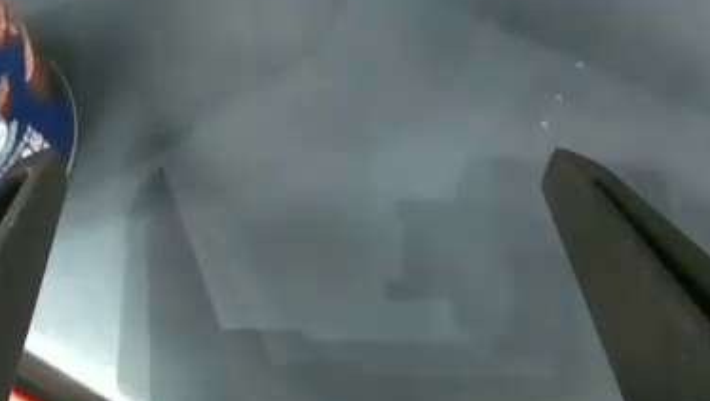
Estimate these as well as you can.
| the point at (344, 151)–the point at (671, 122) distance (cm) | 8.6 |
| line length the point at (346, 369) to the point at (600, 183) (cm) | 6.6 |
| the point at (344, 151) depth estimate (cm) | 16.1 |
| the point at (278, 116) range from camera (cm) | 16.1 |
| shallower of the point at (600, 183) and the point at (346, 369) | point at (600, 183) |
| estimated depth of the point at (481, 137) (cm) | 16.7 |
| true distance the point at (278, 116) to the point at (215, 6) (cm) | 3.9 |
